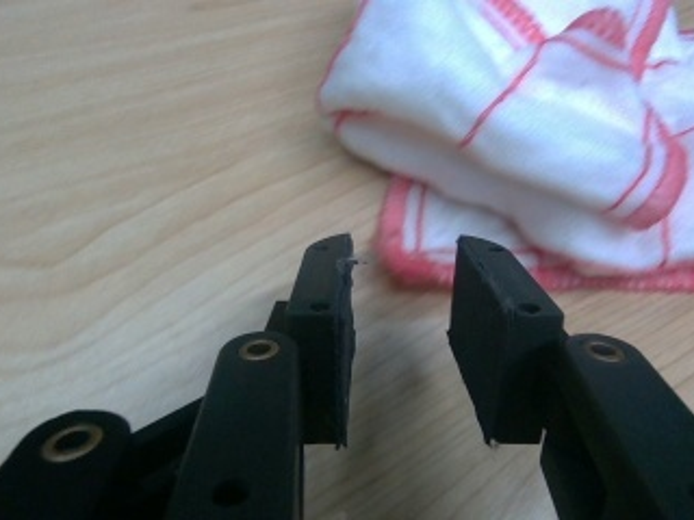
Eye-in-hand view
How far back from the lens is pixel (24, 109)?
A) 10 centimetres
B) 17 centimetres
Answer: B
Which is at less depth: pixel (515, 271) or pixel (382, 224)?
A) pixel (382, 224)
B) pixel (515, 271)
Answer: B
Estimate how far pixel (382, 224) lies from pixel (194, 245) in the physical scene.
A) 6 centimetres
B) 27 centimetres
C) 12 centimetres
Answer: A
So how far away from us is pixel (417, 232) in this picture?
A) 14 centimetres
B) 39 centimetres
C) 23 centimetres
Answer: A
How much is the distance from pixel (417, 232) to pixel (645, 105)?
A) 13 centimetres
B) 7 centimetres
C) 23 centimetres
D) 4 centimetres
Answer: B
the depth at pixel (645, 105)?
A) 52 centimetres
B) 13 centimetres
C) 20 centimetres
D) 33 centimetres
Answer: B
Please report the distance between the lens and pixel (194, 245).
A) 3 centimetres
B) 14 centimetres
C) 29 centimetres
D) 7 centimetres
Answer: B
